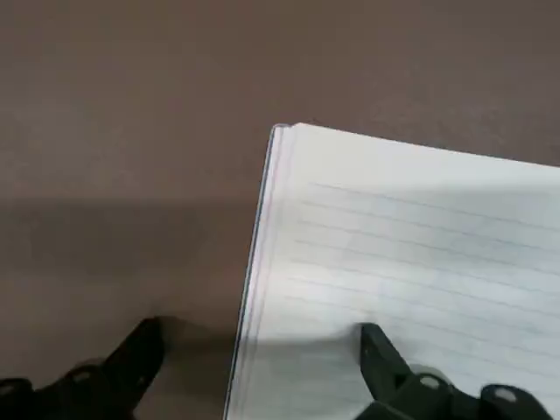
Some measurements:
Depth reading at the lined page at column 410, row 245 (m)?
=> Approx. 0.135 meters.
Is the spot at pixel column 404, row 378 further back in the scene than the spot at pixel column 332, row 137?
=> No.
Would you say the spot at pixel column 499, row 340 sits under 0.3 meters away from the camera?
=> Yes.
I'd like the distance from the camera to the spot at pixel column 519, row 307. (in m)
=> Approx. 0.135 meters.
